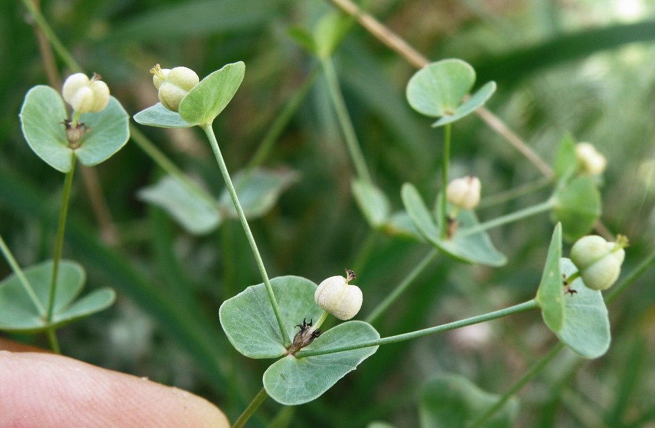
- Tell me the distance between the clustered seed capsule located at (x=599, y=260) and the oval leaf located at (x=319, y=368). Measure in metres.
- 0.025 m
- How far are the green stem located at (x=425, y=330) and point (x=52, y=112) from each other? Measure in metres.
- 0.043 m
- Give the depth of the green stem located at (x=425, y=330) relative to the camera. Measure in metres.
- 0.074 m
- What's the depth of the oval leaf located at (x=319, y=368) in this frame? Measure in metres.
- 0.079 m
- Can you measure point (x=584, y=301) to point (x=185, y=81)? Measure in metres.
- 0.039 m
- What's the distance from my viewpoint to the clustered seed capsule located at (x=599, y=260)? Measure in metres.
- 0.077 m
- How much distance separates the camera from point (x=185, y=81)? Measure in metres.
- 0.080 m
